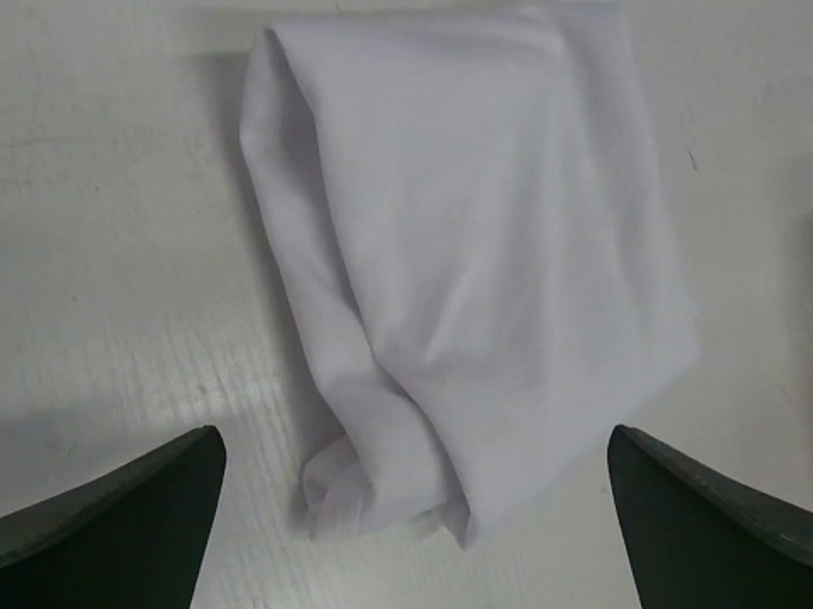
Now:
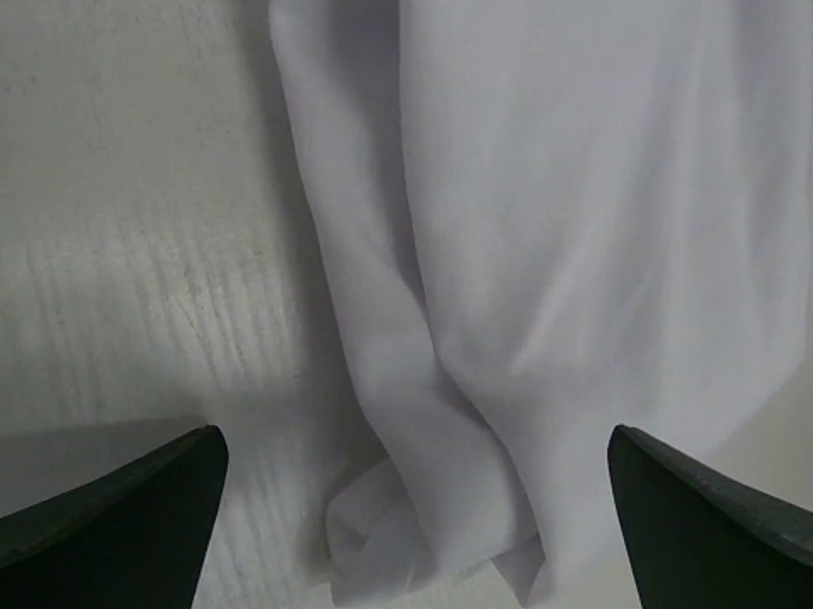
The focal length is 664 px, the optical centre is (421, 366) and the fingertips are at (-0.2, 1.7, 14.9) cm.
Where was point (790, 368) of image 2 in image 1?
[682, 360]
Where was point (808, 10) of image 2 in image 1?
[644, 94]
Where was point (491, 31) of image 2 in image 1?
[379, 130]
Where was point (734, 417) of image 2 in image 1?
[629, 396]
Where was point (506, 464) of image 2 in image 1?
[428, 427]
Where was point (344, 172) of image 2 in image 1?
[297, 233]
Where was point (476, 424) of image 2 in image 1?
[405, 400]
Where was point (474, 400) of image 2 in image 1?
[401, 382]
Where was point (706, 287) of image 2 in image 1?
[584, 295]
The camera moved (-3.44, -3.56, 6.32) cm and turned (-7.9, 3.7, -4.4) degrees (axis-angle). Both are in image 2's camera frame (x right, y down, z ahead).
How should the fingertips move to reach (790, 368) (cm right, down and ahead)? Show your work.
Same point in image 1: (682, 360)
Lens distortion: small
Corrected for the turn = (682, 360) rotated by (7.9, -3.7, 4.4) degrees = (639, 287)
Disparity in x = 639 − 790 = -151 px
Pixels from centre = 639 − 421 = 218 px
Depth = (focal length × move right − pixels from centre × move ahead) ÷ disparity = (664 × (-3.44) − 218 × 6.32) ÷ (-151) = (-2284.16 − 1377.76) ÷ (-151) = -3661.92 ÷ (-151) = 24.3 cm
Right of the camera ≈ 13.7 cm
Down from the camera ≈ 0.1 cm
Offset = (right, down, depth) − fingertips = (13.7, 0.1, 24.3) − (-0.2, 1.7, 14.9) = (13.9, -1.6, 9.4) cm
Between the fingers? no
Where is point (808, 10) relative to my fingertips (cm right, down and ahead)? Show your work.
Same point in image 1: (644, 94)
Lens distortion: small
Corrected for the turn = (644, 94) rotated by (7.9, -3.7, 4.4) degrees = (635, 5)
Disparity in x = 635 − 808 = -173 px
Pixels from centre = 635 − 421 = 214 px
Depth = (focal length × move right − pixels from centre × move ahead) ÷ disparity = (664 × (-3.44) − 214 × 6.32) ÷ (-173) = (-2284.16 − 1352.48) ÷ (-173) = -3636.64 ÷ (-173) = 21.0 cm
Right of the camera ≈ 12.4 cm
Down from the camera ≈ -11.4 cm
Offset = (right, down, depth) − fingertips = (12.4, -11.4, 21.0) − (-0.2, 1.7, 14.9) = (12.6, -13.1, 6.1) cm
Between the fingers? no
